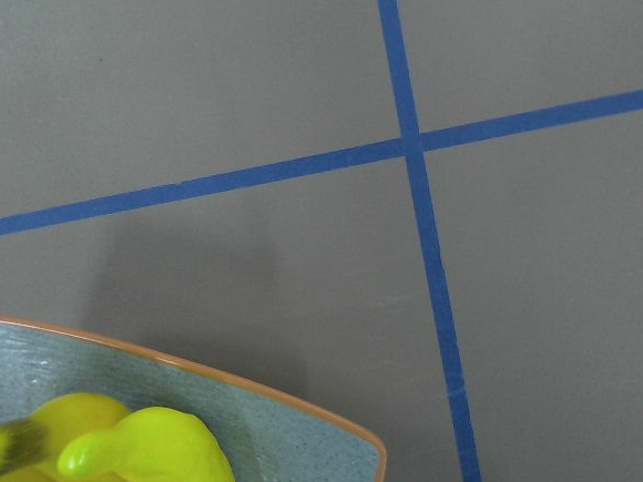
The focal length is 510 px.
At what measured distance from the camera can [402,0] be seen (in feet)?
0.914

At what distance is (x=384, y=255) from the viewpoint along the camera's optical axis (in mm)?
285

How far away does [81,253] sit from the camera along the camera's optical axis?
1.007 ft

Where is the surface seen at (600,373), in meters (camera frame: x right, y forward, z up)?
(0.150, 0.273, -0.072)

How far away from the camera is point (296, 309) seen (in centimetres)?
29.2

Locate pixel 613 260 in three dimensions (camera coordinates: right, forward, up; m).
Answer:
(0.156, 0.270, -0.011)

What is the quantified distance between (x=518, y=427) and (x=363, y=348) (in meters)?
0.095

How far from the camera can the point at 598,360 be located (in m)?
0.273

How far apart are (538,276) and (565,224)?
31 mm

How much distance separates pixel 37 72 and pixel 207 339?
0.186 meters

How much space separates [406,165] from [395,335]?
94mm

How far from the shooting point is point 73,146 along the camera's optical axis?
1.001 feet

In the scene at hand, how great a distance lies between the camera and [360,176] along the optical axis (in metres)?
0.285

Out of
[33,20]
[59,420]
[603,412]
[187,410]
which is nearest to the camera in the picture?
[59,420]

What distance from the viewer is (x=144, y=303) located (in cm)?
30.3

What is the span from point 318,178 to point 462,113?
0.086m

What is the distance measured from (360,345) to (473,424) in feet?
0.250

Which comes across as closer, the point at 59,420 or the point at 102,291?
the point at 59,420

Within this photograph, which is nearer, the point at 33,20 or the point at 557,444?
the point at 557,444

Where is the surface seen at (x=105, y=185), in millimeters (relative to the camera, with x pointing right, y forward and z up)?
(-126, 304, 32)

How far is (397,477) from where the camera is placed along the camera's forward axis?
288 mm

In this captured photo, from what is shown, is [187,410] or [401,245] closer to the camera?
[187,410]

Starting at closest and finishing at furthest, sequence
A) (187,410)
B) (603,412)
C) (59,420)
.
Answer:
(59,420), (187,410), (603,412)
